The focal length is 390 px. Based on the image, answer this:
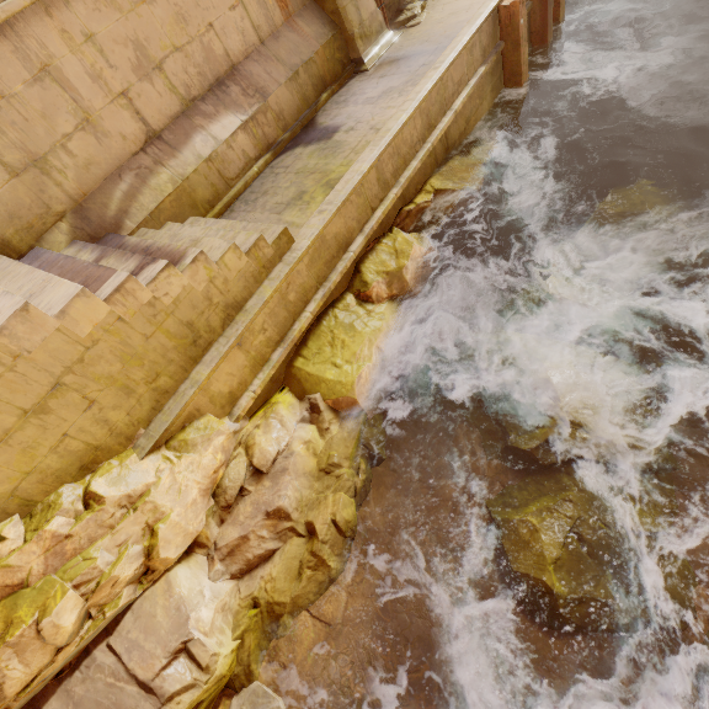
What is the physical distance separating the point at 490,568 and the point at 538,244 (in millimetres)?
5433

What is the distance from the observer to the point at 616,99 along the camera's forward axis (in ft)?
27.4

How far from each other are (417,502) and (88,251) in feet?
16.7

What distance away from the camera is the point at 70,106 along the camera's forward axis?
17.2 ft

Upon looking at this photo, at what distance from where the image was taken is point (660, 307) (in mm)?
4986

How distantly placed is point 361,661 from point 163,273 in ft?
14.0

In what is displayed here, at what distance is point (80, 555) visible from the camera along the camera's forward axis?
369 cm

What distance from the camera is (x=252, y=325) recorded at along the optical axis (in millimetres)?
4906

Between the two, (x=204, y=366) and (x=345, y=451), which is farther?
(x=345, y=451)

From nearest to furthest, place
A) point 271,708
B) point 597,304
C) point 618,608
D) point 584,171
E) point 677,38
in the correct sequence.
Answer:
point 618,608 < point 271,708 < point 597,304 < point 584,171 < point 677,38

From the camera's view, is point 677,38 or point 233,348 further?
point 677,38

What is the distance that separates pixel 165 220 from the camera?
6.13 m

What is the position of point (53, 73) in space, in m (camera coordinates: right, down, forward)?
(-3.75, -3.52, 5.05)

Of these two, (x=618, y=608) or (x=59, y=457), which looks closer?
(x=618, y=608)

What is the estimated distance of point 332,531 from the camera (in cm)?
436

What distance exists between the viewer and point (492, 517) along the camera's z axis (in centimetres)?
415

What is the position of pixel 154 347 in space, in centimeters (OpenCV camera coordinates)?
(-208, -7, 420)

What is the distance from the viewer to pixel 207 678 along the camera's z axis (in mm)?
3618

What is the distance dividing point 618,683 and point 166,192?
777cm

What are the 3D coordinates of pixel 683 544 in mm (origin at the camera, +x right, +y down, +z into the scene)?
(3052, 1759, 3544)

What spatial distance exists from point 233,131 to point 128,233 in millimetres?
2467

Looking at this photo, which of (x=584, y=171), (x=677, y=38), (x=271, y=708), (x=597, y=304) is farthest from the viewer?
(x=677, y=38)

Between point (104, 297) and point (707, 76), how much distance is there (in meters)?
11.4
